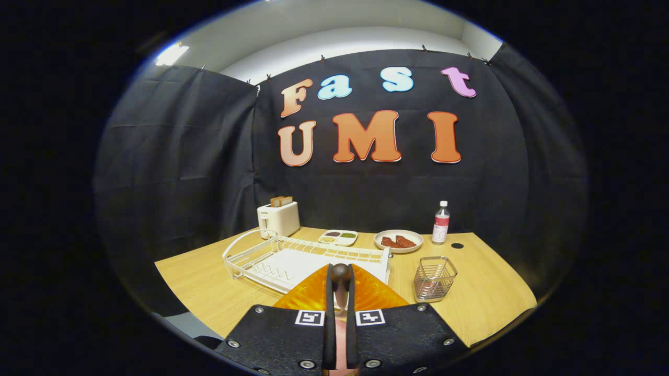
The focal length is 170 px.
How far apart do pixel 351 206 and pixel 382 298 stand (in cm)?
80.1

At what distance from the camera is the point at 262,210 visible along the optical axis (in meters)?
0.641

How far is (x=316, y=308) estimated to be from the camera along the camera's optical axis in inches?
2.96

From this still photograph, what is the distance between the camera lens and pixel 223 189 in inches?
36.23

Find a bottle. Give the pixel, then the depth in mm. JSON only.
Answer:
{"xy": [441, 223], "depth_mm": 541}

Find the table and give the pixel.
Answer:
[486, 297]

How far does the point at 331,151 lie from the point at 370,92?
45.5 cm

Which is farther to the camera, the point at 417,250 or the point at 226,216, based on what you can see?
the point at 226,216

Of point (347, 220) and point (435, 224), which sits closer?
point (435, 224)

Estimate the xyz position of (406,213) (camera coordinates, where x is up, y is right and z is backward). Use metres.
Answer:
(-0.105, 0.329, -0.781)

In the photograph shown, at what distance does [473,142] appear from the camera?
1.993 feet

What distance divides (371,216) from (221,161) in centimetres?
99.8

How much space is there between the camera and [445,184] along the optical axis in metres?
0.697

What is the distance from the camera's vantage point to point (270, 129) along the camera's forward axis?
40.96 inches

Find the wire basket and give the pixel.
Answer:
(434, 279)

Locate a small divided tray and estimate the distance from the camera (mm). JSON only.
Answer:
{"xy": [338, 237], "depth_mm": 695}

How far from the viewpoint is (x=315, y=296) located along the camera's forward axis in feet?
0.292

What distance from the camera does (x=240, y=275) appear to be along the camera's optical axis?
0.369 meters

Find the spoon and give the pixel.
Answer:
[341, 272]

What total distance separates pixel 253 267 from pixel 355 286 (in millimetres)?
449

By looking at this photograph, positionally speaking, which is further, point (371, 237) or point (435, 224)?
point (371, 237)

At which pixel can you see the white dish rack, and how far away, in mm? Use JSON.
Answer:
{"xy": [292, 261], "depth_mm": 480}

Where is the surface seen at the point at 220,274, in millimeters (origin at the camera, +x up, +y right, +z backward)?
(-270, -348, -359)
